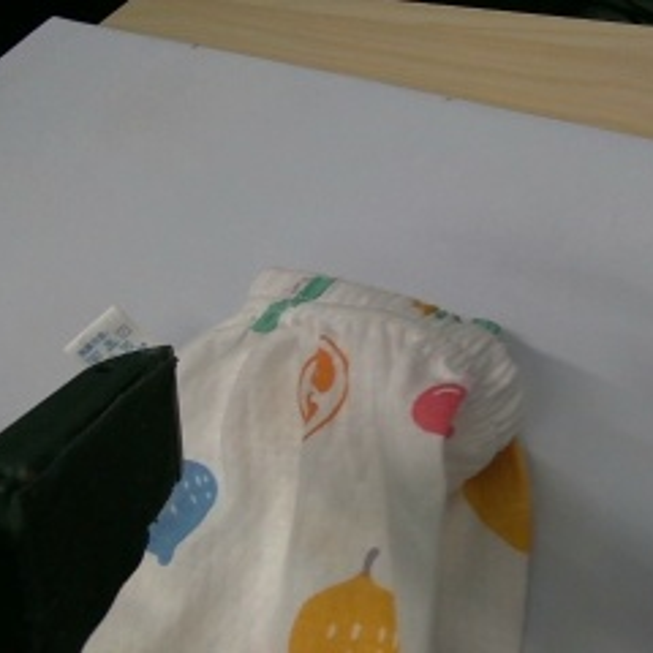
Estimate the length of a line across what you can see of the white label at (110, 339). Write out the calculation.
Real size ≈ 2.0 cm
Edge pixels: (82, 363), (132, 321)
Apparent size = √((132 − 82)² + (363 − 321)²) = 65 px
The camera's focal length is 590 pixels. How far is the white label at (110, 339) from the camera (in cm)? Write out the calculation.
Depth = focal length × real size ÷ apparent size = 590 × 2.0 ÷ 65 = 18.2 cm
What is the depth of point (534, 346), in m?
0.180
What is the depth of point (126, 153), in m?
0.322
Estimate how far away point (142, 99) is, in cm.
35.4
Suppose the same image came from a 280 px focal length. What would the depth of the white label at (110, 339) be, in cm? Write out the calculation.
Depth = focal length × real size ÷ apparent size = 280 × 2.0 ÷ 65 = 8.6 cm
